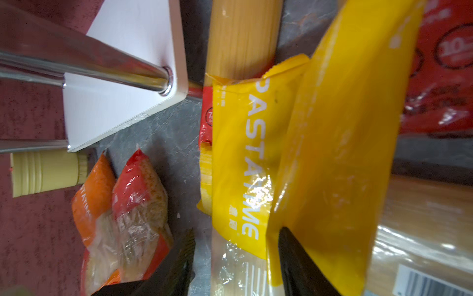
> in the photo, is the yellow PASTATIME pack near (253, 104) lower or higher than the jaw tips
The yellow PASTATIME pack near (253, 104) is higher in the photo.
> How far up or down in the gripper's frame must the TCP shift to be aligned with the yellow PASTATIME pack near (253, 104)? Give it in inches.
It's 2.2 in up.
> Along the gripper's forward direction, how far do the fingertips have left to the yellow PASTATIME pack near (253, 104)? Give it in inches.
About 2.4 in along the axis.
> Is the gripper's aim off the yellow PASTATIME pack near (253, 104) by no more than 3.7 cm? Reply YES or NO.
NO
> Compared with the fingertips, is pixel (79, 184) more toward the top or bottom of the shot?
Pixel (79, 184) is nearer the top of the shot than the fingertips.
